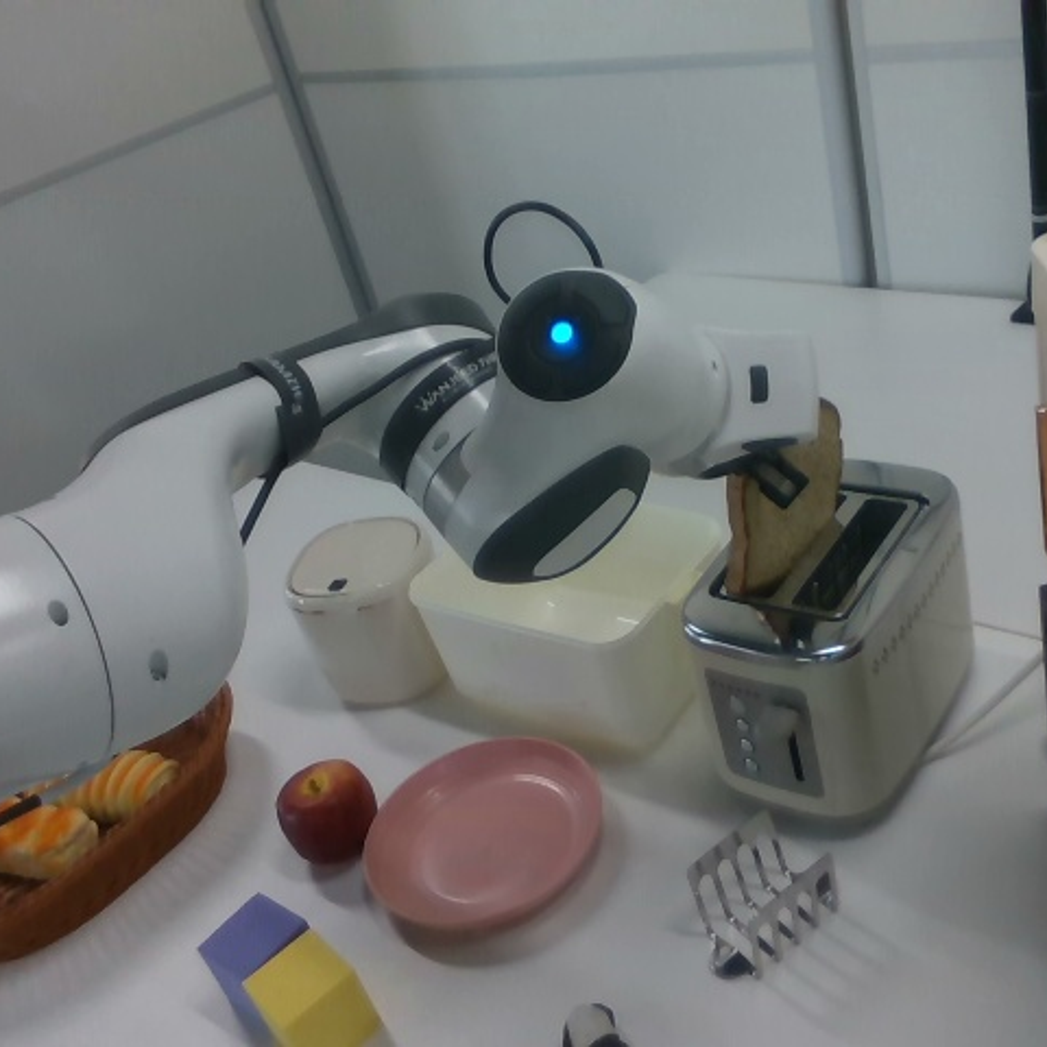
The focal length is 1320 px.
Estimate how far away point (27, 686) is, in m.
0.50
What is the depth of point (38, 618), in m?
0.50
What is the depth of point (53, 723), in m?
0.51
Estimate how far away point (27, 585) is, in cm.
50.7
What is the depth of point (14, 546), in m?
0.52
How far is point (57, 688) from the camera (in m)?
0.51
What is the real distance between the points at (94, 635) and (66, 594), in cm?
1.9
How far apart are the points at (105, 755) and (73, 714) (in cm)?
3.8
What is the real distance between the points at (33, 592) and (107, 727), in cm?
6.2
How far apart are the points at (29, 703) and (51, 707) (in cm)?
0.9
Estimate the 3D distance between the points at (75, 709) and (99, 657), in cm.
2.2
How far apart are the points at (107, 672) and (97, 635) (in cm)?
1.5
